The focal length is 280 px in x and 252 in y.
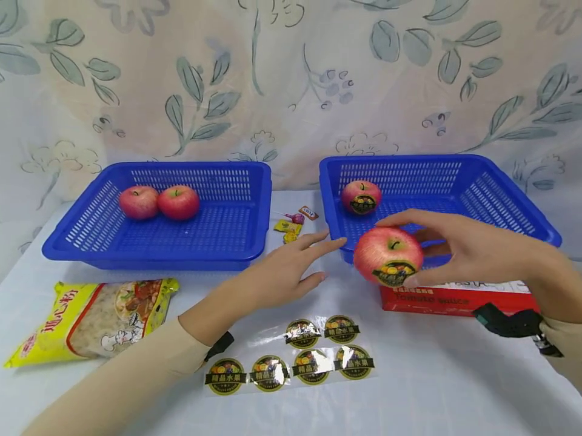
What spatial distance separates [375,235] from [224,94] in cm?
36.4

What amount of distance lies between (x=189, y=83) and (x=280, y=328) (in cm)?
46.6

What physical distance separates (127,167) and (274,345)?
0.493m

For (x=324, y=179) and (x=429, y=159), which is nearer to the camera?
(x=324, y=179)

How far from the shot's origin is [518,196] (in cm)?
51.9

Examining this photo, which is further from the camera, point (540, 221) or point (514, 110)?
point (514, 110)

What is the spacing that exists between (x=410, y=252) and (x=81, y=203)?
1.793 feet

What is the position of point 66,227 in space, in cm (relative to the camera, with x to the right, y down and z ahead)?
(-37.4, 1.7, 45.9)

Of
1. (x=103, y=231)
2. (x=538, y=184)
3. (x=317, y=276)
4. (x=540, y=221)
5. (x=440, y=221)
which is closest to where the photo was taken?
(x=440, y=221)

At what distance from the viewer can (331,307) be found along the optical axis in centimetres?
46.9

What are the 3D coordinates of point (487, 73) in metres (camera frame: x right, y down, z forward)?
(0.328, -0.268, 0.488)

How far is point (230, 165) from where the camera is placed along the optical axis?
1.975ft

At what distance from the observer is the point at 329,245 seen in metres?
0.391

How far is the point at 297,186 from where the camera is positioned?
672 millimetres

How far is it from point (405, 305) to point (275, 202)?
34.9 cm

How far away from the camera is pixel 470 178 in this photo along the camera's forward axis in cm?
61.8

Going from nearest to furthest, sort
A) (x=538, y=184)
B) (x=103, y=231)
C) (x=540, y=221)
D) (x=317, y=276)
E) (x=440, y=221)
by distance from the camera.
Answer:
(x=440, y=221)
(x=317, y=276)
(x=540, y=221)
(x=103, y=231)
(x=538, y=184)

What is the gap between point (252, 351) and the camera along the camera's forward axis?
16.22 inches

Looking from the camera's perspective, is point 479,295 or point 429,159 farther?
point 429,159

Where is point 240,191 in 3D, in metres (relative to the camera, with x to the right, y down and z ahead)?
(-0.112, -0.065, 0.629)

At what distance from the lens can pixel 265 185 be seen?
53.7 cm

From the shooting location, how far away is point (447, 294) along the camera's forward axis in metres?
0.452

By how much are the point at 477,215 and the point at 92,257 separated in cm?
75.2
